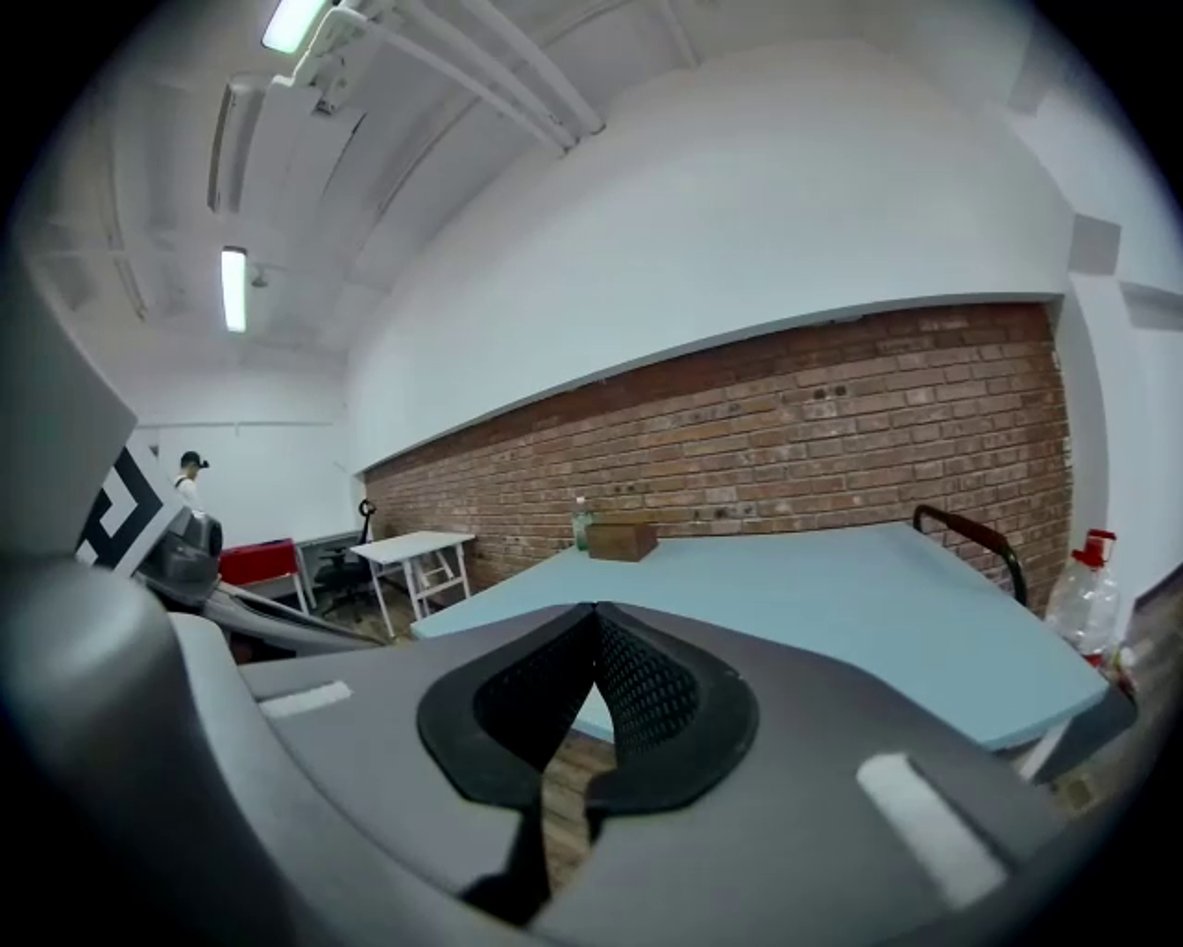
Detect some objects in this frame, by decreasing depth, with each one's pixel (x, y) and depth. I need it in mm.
1. white table: [409, 552], 1375 mm
2. brown wooden box: [631, 542], 833 mm

